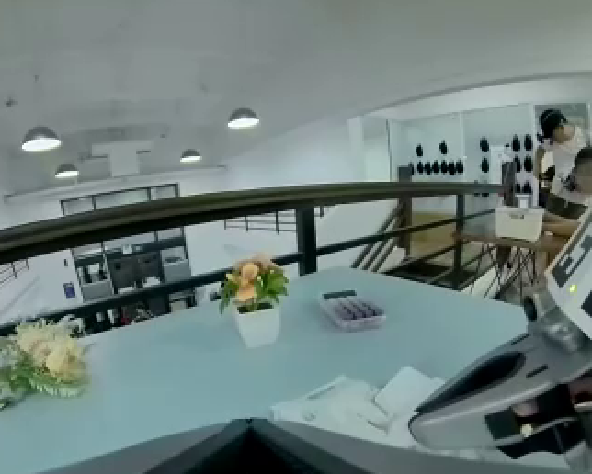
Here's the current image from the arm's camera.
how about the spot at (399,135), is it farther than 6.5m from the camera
No
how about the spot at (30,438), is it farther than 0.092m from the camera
Yes
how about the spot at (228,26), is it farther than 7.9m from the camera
No
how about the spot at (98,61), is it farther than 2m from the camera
Yes
